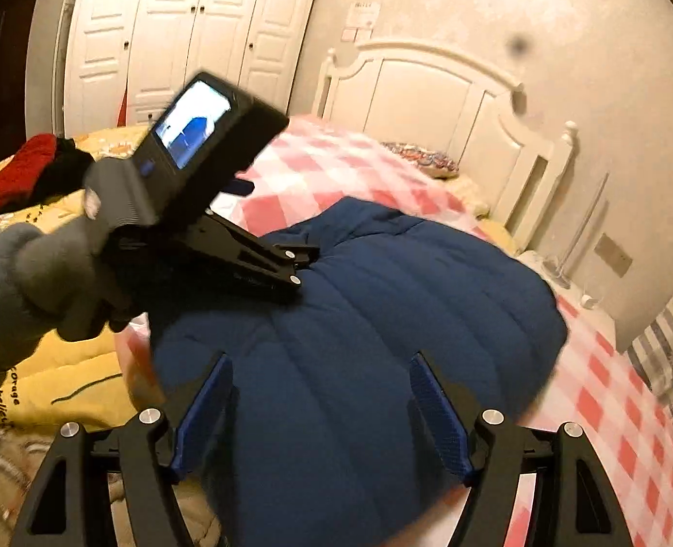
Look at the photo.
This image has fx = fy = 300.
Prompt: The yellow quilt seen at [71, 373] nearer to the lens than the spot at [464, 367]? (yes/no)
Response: No

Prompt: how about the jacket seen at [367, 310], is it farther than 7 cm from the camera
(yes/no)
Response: Yes

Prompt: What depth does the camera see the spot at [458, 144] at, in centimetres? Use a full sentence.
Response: Along the camera's viewing axis, the spot at [458, 144] is 118.3 cm out.

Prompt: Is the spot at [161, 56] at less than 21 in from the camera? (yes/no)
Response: No

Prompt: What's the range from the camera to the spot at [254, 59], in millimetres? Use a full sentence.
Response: The distance between the lens and the spot at [254, 59] is 1650 mm.

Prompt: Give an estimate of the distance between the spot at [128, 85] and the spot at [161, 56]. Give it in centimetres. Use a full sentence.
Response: The vector from the spot at [128, 85] to the spot at [161, 56] has a length of 28.3 cm.

